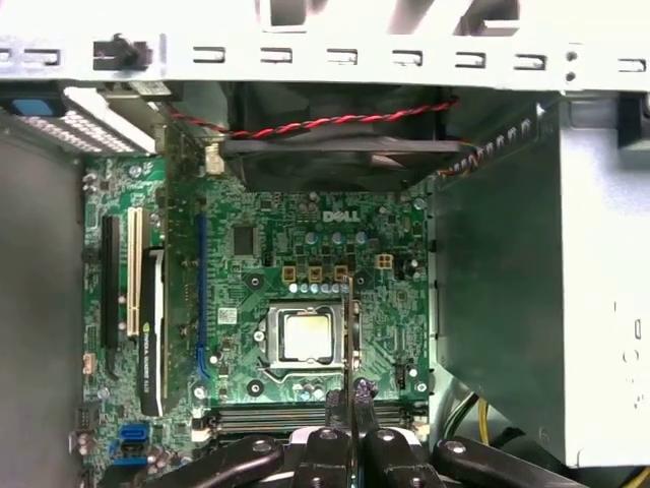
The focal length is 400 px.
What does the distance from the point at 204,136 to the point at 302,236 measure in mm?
94

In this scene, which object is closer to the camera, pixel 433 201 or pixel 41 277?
pixel 41 277

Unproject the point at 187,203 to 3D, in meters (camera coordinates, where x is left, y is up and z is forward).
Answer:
(0.084, 0.028, 0.249)

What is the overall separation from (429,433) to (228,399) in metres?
0.143

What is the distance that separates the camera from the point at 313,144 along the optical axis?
0.481 ft

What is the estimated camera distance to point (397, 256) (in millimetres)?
293

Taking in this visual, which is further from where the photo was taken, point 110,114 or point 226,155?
point 110,114

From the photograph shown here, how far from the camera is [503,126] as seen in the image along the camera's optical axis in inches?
7.66

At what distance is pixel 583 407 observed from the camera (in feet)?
0.497

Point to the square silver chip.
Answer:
[307, 337]

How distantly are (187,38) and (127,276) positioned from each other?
7.59 inches

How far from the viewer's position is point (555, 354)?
0.515 ft

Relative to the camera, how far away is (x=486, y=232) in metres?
0.218

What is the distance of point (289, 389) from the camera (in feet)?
0.940

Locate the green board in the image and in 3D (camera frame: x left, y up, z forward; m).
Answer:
[396, 337], at (-0.053, -0.063, 0.291)

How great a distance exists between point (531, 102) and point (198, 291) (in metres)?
0.219

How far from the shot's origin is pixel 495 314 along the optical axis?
0.209m

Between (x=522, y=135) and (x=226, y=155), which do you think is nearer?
(x=226, y=155)

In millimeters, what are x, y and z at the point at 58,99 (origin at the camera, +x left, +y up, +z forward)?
(101, 57, 151)
